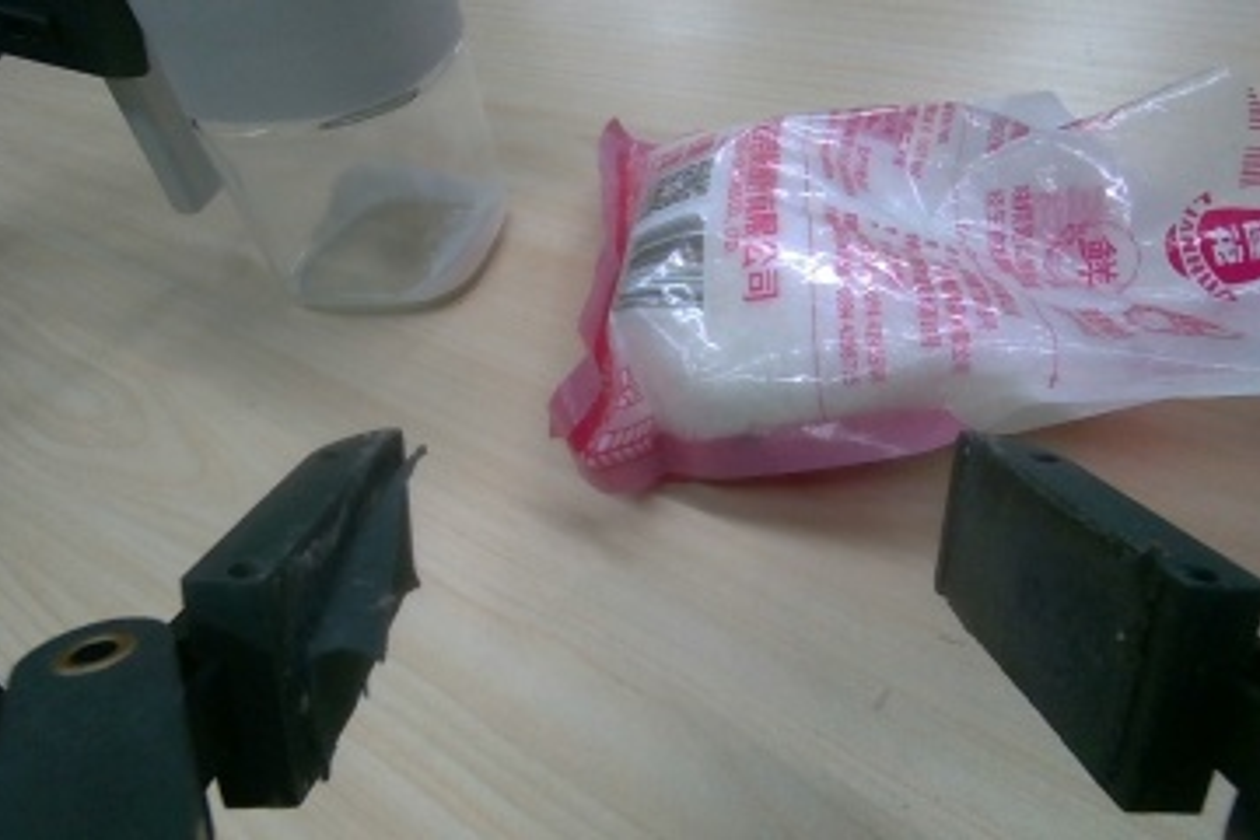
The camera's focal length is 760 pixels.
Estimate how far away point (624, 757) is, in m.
0.146
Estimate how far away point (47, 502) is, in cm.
21.3
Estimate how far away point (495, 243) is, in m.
0.270
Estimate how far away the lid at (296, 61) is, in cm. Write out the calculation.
Real size ≈ 7.7 cm
Opposite edges: (155, 61), (442, 61)
Size in pixels = 442 - 155 = 287 px
Depth = focal length × real size / size in pixels = 760 × 7.7 / 287 = 20.4 cm
